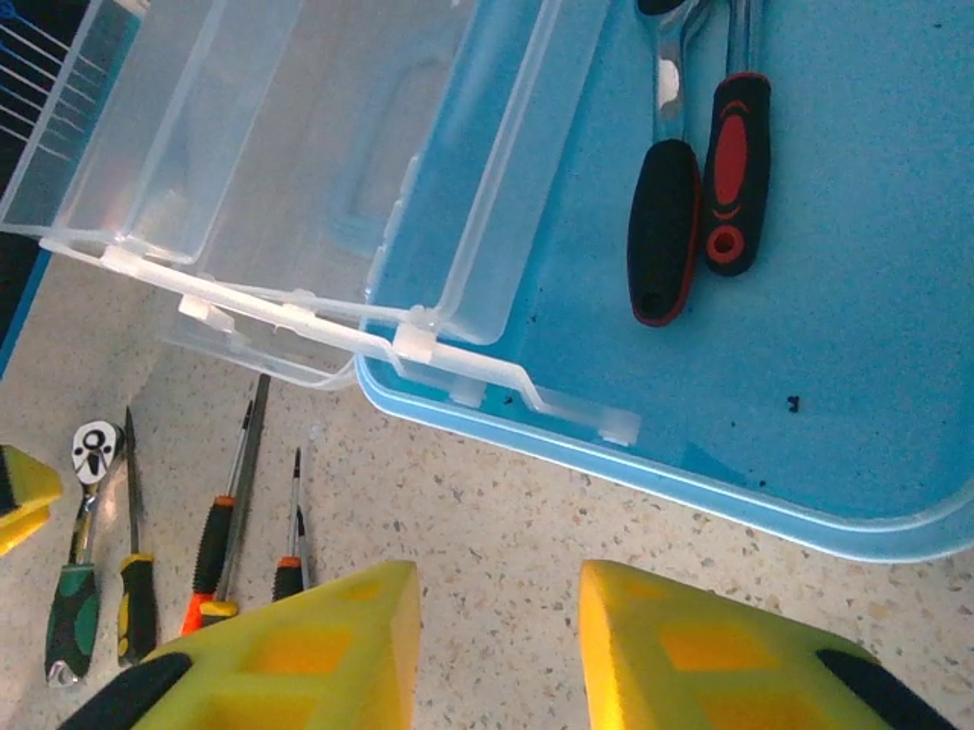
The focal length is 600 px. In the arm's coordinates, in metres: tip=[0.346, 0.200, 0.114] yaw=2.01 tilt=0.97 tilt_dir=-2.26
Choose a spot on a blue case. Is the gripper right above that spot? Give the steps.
Blue case: at (853, 380)
Going straight down, the gripper lands at: (685, 600)
Error right in the picture: about 0.055 m
Error up in the picture: about 0.056 m
Picture right, in the arm's axes = (cos(yaw), sin(yaw)) = (cos(2.01), sin(2.01)) = (-0.425, 0.905)
Picture up, in the arm's axes = (-sin(yaw), cos(yaw)) = (-0.905, -0.425)
Move = error right * picture right + error up * picture up = 0.055 * (-0.425, 0.905) + 0.056 * (-0.905, -0.425) = (-0.074, 0.026) m
Target = tip + move = (0.346, 0.200) + (-0.074, 0.026) = (0.272, 0.226) m
Length of the move = sqrt((-0.074)^2 + 0.026^2) = 0.078 m
Lined up (within 0.02 m)? 0.078 >= 0.02, so no
